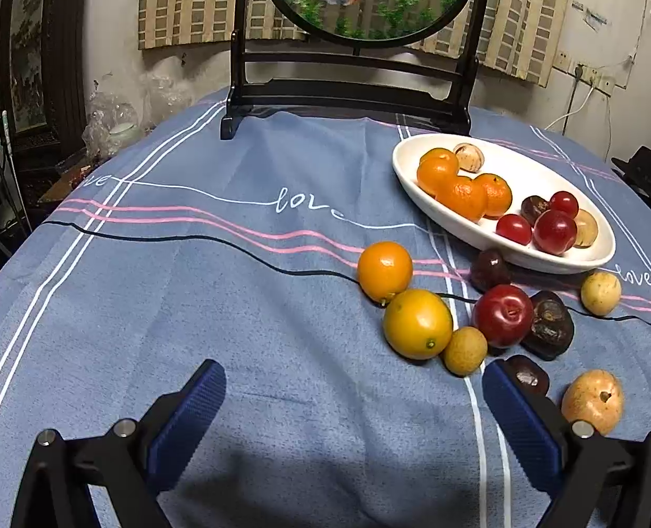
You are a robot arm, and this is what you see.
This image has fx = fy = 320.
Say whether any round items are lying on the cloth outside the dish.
Yes, several are.
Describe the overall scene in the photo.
A table covered with a blue cloth holds a white oval dish of round, fruit-like items, with more of them lying loose on the cloth. A black stand with a round frame is at the back of the table, near the wall. Two black gripper fingers with dark blue pads reach in from the bottom.
Do you think the white oval dish at (525, 169) or the black wooden stand at (348, 91) is closer to the camera? Format: JSON
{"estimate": "white oval dish"}
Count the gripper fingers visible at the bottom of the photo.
There are two gripper fingers visible.
Say the depth of the red fruit at (503, 315). Measure in cm. Format: JSON
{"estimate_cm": 16.1}
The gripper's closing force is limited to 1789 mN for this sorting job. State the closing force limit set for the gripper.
The closing force limit is 1789 mN.
